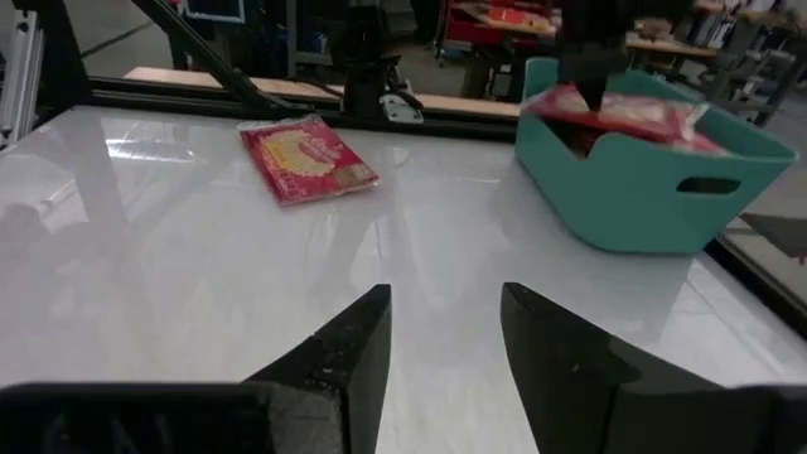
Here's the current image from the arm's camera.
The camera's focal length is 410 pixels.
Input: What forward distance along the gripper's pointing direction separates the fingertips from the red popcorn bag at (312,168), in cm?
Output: 32.4
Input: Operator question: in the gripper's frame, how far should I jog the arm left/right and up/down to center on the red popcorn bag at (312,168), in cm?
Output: 10.8 left, 3.4 down
